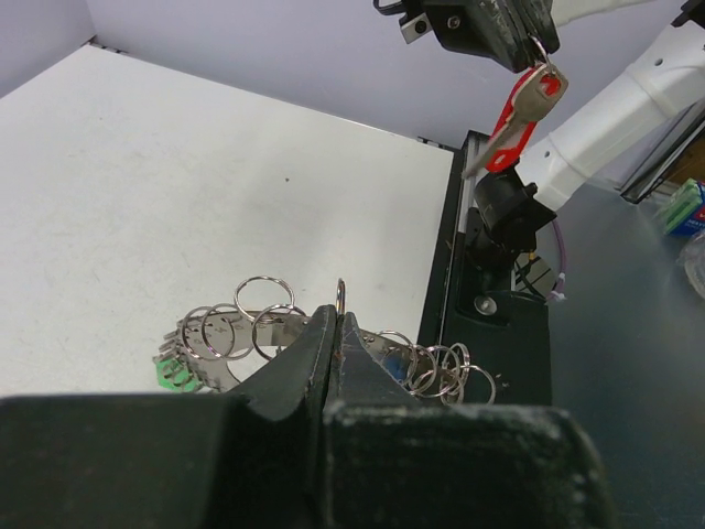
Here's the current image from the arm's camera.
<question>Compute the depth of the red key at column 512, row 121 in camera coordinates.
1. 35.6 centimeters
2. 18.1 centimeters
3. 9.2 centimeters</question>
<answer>2</answer>
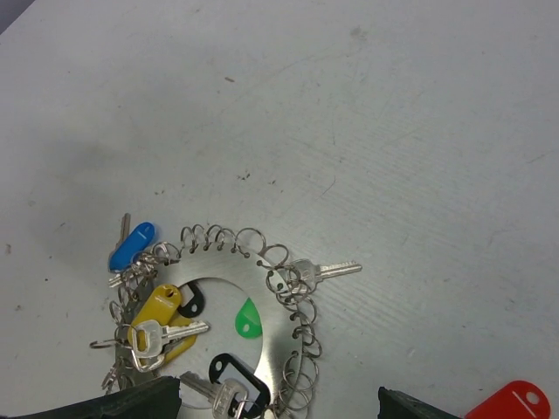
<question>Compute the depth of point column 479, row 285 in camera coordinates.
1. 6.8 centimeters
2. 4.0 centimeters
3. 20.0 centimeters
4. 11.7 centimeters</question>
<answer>3</answer>
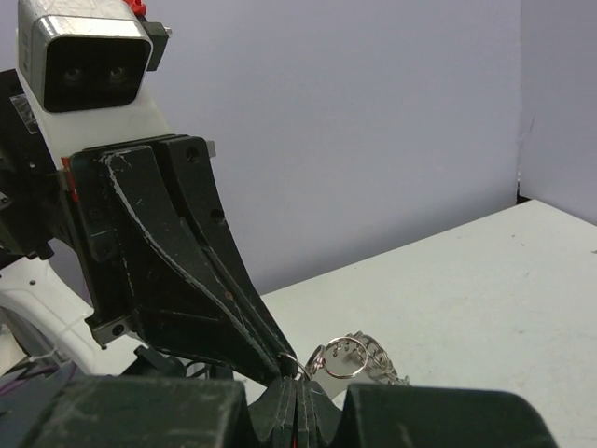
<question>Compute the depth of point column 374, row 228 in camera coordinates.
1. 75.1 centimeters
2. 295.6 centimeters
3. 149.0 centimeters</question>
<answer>1</answer>
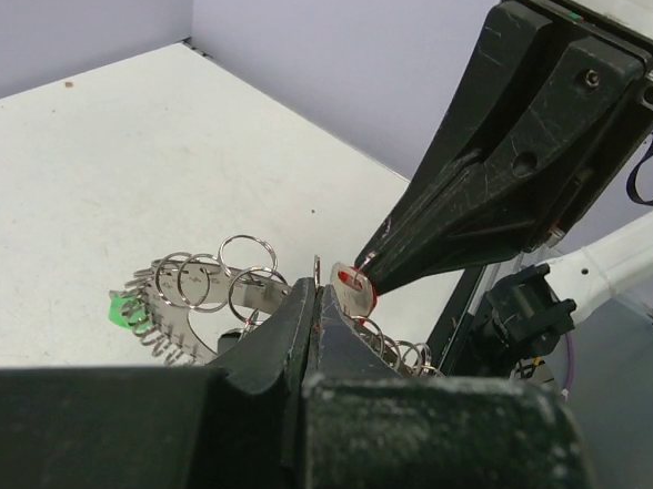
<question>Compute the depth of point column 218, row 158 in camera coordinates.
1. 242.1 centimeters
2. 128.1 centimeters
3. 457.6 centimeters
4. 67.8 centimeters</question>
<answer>4</answer>
